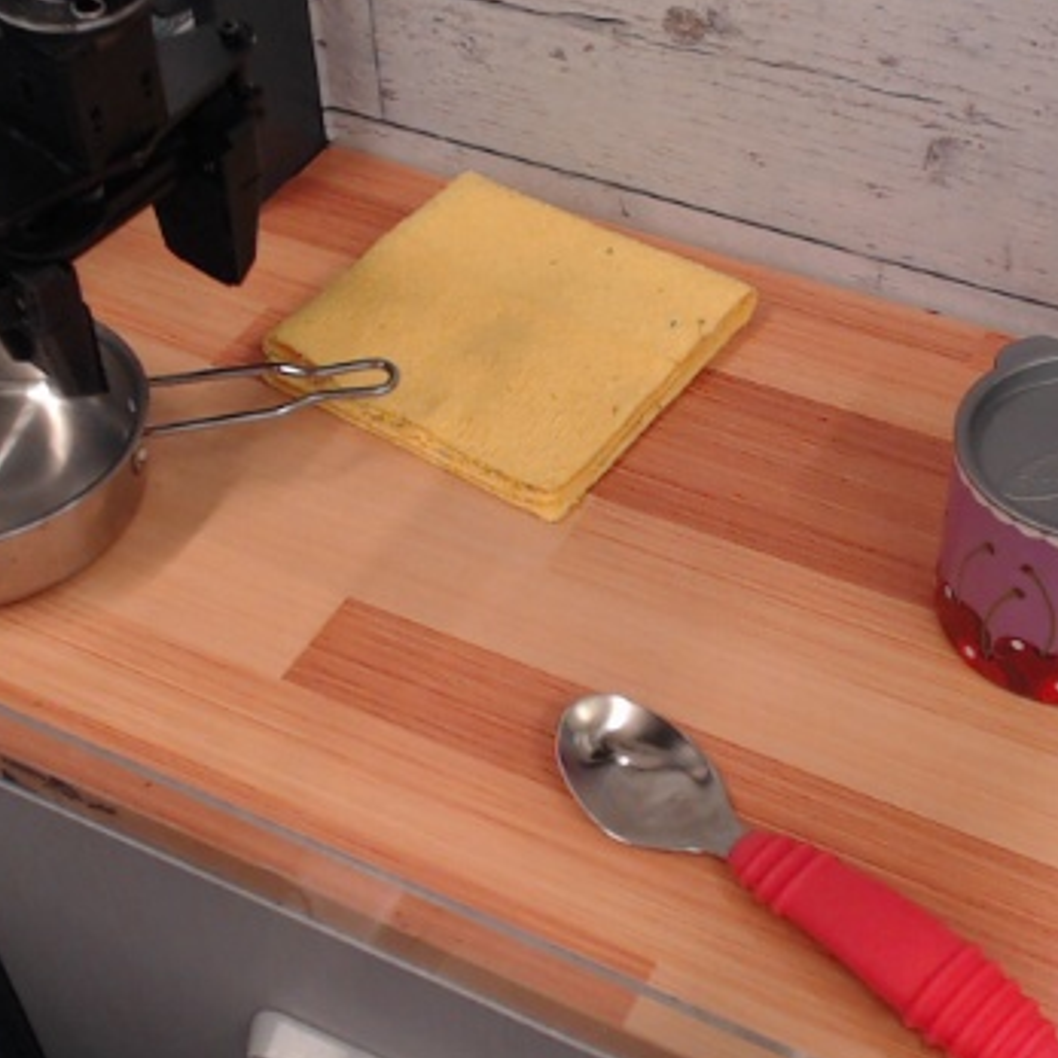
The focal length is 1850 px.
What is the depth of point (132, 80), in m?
0.43
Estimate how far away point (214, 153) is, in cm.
47.3
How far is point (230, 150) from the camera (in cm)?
47.4
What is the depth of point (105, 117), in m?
0.43
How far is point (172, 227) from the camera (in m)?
0.51
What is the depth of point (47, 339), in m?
0.45
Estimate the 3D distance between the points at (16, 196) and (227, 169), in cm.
6.2
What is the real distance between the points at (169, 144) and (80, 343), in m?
0.06
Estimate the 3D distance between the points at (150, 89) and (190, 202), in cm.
5.8
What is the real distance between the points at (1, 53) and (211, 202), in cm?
7.7
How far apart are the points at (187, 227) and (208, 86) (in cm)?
5.3
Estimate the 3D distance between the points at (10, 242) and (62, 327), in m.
0.03
